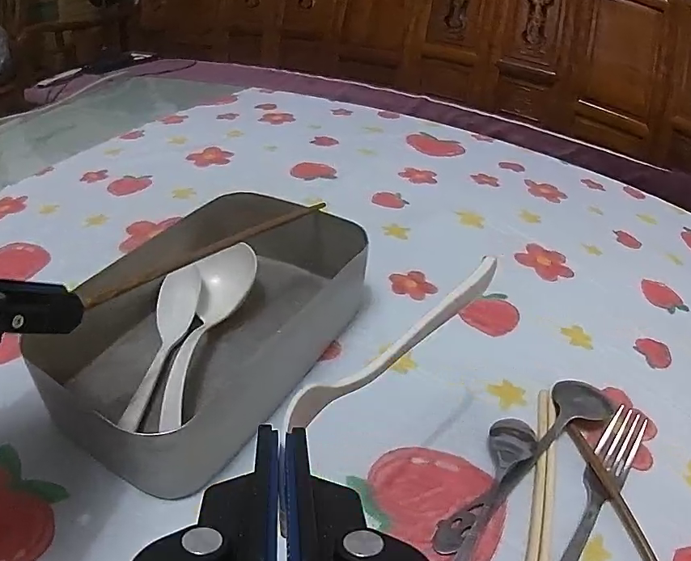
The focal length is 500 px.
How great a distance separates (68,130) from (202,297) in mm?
546

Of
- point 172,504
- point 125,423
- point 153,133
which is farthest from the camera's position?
point 153,133

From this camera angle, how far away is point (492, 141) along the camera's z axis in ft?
2.249

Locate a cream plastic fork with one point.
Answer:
[397, 346]

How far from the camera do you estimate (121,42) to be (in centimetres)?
177.6

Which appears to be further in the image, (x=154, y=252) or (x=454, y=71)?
(x=454, y=71)

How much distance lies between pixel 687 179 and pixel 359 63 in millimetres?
976

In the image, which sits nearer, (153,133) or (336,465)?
(336,465)

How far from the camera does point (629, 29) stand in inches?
40.24

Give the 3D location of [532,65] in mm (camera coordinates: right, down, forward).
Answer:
(510, -575, 1177)

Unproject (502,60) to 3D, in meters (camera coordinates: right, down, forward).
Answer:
(0.435, -0.596, 1.213)

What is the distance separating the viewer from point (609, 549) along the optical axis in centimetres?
20.6

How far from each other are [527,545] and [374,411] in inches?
4.50

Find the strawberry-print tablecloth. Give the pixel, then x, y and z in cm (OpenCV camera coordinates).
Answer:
(648, 261), at (31.9, -2.6, 45.3)

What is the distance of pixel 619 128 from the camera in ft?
3.644

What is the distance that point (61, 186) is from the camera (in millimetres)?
495

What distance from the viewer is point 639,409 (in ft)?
0.943

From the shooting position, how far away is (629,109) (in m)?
1.086

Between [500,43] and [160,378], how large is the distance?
128.3 centimetres
